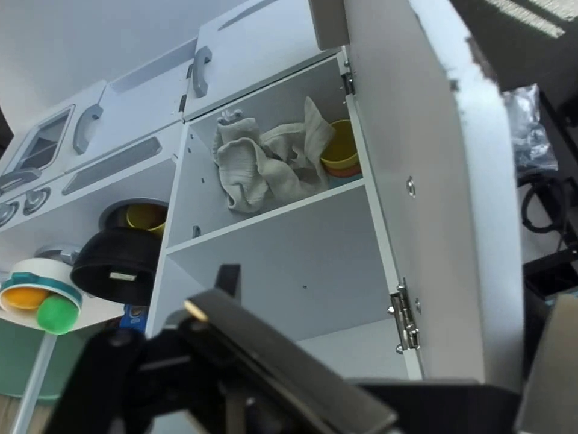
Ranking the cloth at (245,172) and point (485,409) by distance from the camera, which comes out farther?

the cloth at (245,172)

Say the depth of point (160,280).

46.9 centimetres

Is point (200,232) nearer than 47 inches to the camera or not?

yes

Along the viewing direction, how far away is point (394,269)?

35.5 centimetres

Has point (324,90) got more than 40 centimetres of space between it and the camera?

yes

